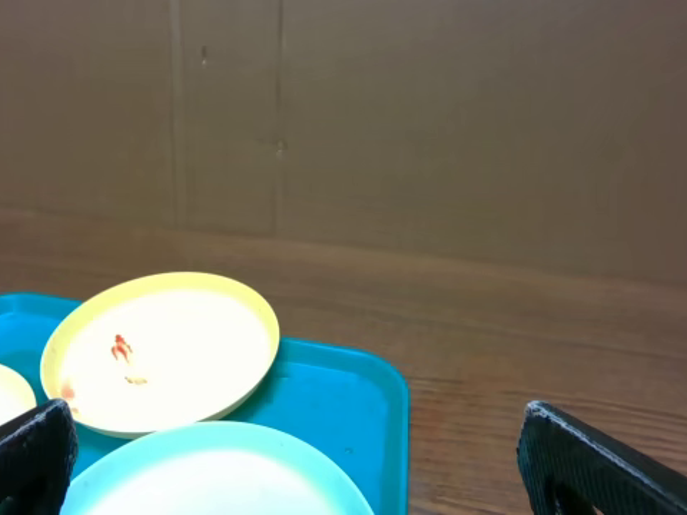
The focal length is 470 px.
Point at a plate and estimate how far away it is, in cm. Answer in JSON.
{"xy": [208, 467], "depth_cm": 28.9}
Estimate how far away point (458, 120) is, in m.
0.552
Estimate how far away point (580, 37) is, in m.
0.494
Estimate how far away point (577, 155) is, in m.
0.537
